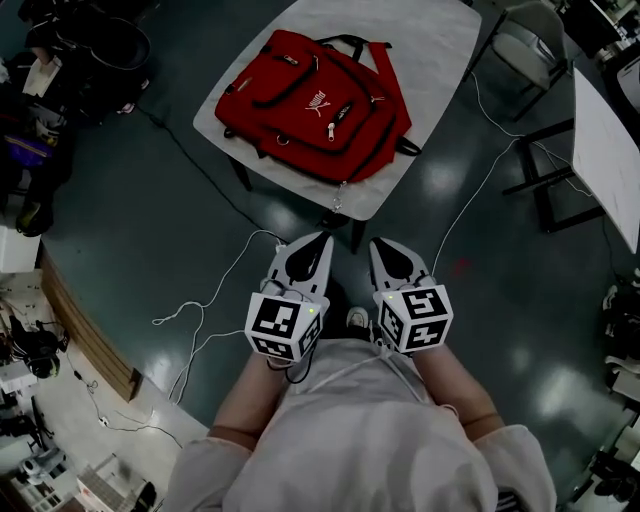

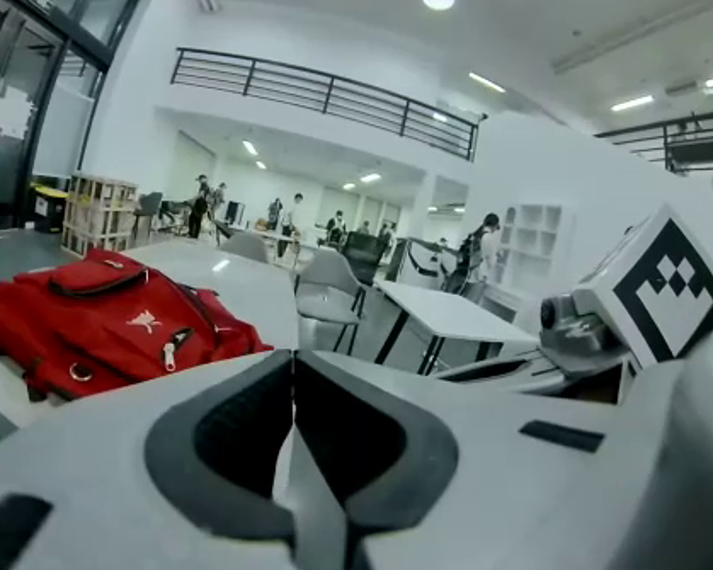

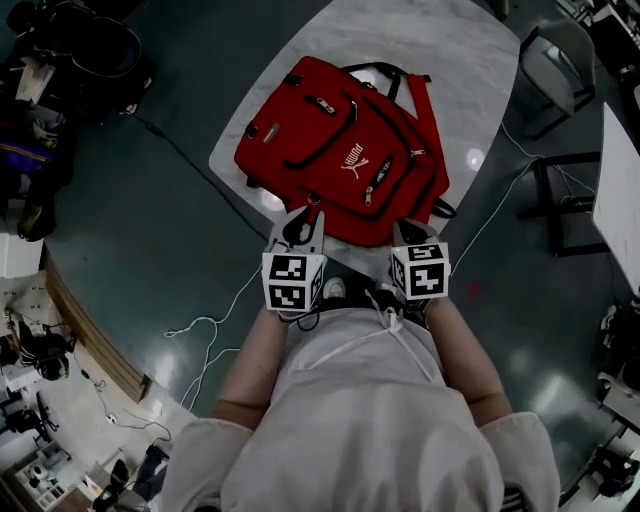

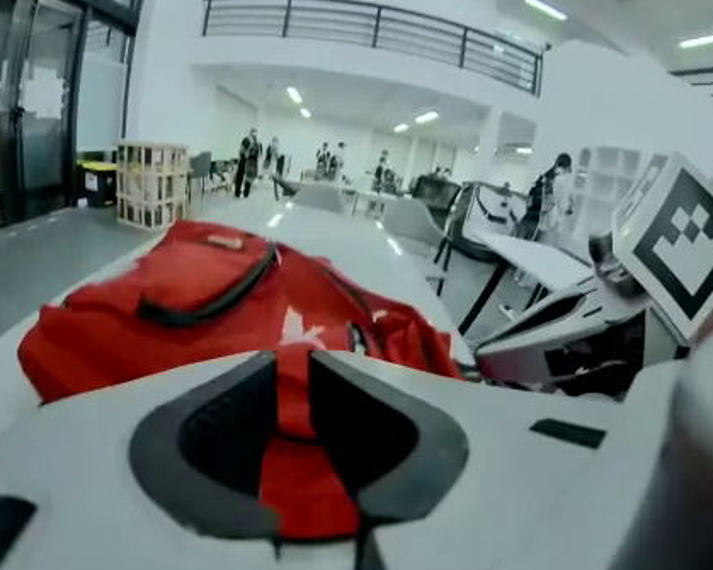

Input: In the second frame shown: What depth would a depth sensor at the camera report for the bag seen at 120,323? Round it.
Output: 1 ft
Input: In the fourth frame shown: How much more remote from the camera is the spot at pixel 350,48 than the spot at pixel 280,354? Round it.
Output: 9 ft
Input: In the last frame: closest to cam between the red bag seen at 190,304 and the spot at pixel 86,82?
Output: the red bag seen at 190,304
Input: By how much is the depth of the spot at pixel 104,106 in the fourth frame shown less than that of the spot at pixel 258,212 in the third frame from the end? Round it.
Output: 10 ft
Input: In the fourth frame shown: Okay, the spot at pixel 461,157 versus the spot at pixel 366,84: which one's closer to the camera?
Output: the spot at pixel 366,84
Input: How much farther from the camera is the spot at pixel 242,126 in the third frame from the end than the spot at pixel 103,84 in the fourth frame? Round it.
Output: 7 ft
